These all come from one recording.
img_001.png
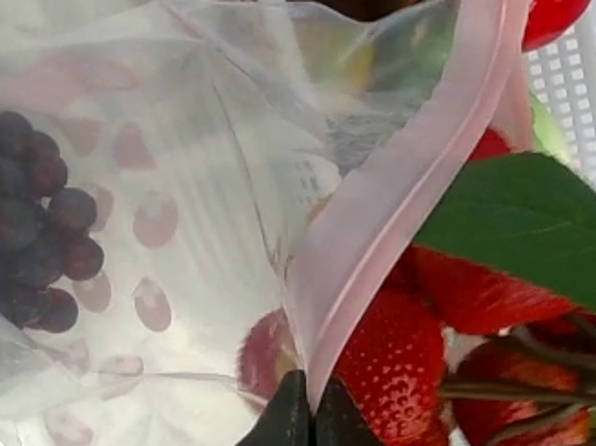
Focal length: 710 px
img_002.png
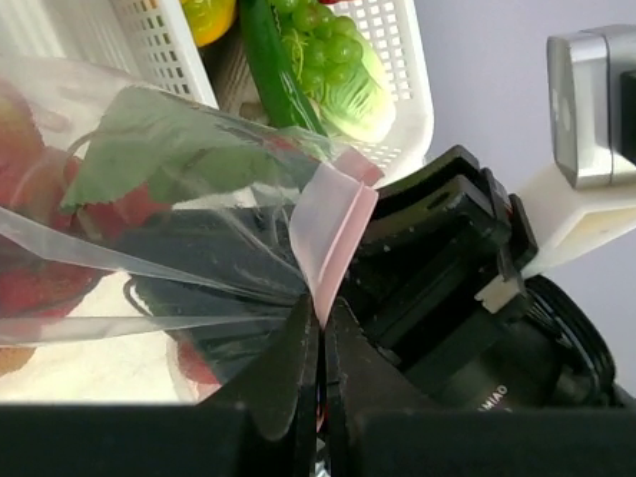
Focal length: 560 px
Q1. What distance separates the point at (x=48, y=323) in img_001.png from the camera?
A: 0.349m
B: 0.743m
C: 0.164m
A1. A

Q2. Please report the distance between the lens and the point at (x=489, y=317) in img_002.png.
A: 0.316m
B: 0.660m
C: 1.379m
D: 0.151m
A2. D

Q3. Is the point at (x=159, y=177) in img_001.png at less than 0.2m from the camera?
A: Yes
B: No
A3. B

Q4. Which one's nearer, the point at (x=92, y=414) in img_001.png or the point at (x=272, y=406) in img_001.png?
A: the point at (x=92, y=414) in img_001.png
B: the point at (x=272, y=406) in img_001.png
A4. B

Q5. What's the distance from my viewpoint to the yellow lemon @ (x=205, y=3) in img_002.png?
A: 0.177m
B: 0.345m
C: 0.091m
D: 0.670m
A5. B

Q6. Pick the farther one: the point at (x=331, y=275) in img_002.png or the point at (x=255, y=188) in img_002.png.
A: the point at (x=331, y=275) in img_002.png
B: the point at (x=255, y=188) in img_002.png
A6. B

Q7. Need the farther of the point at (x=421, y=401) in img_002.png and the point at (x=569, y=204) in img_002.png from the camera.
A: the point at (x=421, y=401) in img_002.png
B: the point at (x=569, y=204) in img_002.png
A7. B

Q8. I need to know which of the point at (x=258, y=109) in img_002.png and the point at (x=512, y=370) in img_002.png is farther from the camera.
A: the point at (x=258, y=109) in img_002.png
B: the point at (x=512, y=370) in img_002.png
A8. A

